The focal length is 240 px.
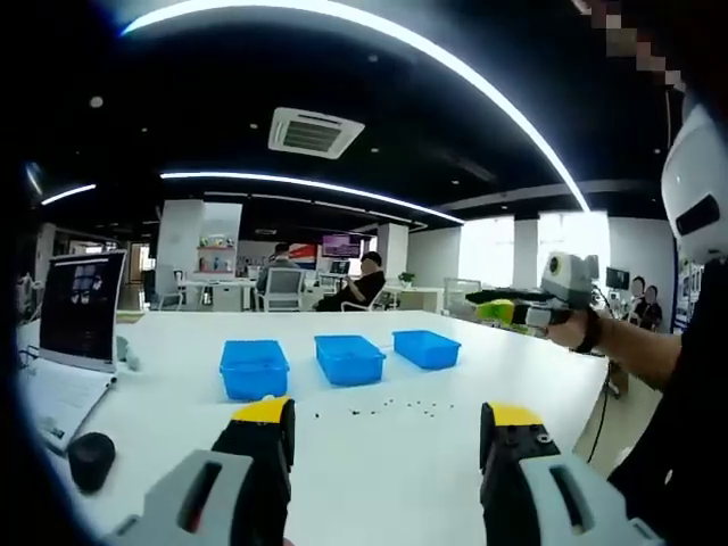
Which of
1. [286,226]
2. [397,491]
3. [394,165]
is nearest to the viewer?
[397,491]

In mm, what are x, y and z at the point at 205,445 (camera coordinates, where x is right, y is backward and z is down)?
(-211, -186, 182)

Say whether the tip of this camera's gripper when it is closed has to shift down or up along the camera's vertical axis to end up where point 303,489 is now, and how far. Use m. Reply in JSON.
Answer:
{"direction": "down", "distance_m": 0.143}

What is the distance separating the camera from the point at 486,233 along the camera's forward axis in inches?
184.04

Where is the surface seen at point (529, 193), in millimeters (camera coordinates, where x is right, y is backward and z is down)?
(2468, -3146, -1667)

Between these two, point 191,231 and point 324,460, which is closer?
point 324,460

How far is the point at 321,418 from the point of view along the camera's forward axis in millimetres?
311

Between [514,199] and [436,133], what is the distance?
82.72 inches

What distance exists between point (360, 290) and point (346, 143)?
5.521 ft

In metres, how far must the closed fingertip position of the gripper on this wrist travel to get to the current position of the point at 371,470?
0.169

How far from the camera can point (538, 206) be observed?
3.520 m

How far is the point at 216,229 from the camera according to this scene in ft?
10.589

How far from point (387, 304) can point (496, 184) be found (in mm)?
3159

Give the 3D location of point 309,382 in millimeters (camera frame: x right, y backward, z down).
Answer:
(-135, -422, 168)

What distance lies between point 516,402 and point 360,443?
0.298 metres

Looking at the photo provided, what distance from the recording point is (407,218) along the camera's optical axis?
16.223 feet

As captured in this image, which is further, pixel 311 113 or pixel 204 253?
pixel 204 253

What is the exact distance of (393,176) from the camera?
135.49 inches

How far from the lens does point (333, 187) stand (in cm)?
363.8

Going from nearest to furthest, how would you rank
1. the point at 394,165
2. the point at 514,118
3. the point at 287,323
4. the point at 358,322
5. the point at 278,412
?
1. the point at 278,412
2. the point at 287,323
3. the point at 358,322
4. the point at 514,118
5. the point at 394,165

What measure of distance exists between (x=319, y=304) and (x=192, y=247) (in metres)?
3.009

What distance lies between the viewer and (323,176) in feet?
11.263

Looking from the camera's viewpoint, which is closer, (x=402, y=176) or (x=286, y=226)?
(x=402, y=176)

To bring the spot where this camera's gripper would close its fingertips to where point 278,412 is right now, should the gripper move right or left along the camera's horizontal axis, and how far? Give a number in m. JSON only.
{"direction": "left", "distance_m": 0.043}

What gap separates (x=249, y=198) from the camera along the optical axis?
4047mm

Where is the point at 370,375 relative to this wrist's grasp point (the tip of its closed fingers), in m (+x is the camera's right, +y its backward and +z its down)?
(-0.018, -0.329, 0.110)

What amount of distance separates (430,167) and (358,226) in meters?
2.721
